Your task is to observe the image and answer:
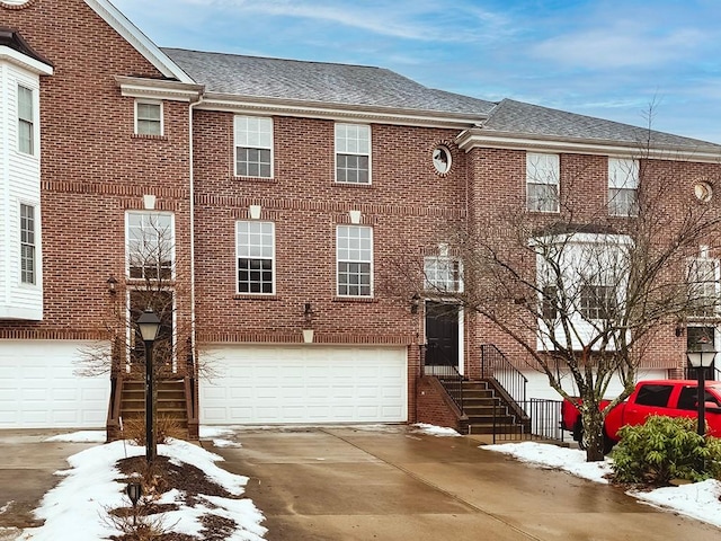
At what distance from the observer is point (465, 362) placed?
22344 mm

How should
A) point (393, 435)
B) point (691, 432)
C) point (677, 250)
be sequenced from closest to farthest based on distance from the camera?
1. point (691, 432)
2. point (677, 250)
3. point (393, 435)

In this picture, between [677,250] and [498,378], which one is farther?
[498,378]

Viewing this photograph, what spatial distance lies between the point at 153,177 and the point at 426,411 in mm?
9038

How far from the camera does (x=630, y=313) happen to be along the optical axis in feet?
46.3

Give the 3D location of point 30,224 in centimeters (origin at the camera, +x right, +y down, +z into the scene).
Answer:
(-750, -104, 1883)

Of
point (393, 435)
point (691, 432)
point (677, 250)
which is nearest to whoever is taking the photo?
point (691, 432)

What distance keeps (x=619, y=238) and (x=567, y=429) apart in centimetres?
437

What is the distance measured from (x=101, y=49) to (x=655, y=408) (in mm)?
14712

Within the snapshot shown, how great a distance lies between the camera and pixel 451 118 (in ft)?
73.7

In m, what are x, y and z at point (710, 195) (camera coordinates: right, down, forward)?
(10.08, -2.16, 23.84)

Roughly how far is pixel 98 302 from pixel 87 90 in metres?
5.00

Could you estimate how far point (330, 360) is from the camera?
21781 millimetres

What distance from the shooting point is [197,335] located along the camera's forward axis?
19953 millimetres

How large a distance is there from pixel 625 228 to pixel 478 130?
277 inches

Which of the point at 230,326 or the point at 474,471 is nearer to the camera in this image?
the point at 474,471

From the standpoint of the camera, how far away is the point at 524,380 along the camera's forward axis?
2056 centimetres

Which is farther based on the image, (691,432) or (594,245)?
(594,245)

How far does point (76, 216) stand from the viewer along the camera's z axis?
19297mm

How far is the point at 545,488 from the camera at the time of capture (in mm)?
12672

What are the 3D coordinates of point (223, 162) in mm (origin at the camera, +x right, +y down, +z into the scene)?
(-3485, -2740, 21078)

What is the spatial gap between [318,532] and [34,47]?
14570 millimetres

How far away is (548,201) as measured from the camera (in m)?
18.9
